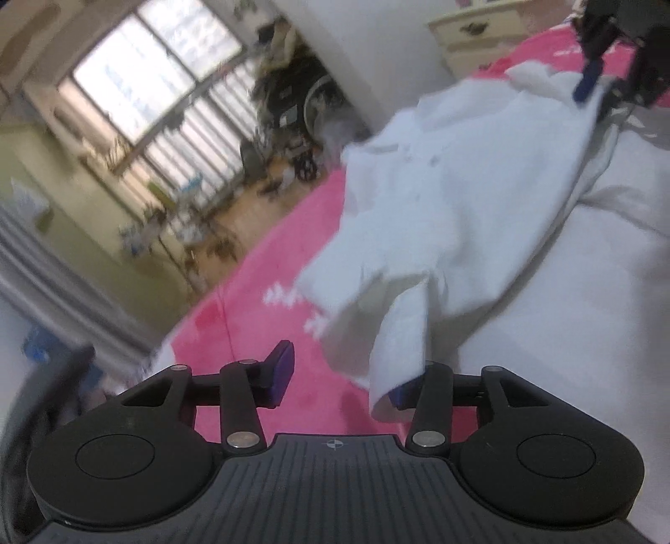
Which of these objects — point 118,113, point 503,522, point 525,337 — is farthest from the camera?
point 118,113

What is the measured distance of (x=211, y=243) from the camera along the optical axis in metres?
2.225

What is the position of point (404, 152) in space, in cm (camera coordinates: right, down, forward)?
(8.0, -14.8, 34.8)

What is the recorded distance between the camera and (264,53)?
136.8 cm

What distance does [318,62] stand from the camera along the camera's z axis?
4.508ft

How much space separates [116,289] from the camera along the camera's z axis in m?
1.368

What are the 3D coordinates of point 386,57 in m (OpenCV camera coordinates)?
(0.222, -0.985, 1.152)

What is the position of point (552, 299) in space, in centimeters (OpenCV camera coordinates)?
(12.5, 1.3, 15.1)

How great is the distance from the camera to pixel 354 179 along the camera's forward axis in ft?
0.998

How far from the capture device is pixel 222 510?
4.2 cm

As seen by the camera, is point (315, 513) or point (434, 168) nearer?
point (315, 513)

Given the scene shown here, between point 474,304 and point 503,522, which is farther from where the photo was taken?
point 474,304

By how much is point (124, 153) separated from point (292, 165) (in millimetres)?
1693

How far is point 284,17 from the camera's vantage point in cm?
114.9

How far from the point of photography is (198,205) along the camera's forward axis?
2.682 metres

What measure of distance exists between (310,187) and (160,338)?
118.9cm

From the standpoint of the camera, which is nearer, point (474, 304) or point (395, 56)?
point (474, 304)

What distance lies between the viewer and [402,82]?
1.236 metres

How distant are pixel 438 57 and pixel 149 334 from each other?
6.303 ft

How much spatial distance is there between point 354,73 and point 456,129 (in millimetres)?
1150

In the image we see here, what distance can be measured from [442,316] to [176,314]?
5.762ft

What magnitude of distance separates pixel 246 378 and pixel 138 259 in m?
1.776

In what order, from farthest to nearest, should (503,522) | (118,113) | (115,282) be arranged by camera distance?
(118,113), (115,282), (503,522)
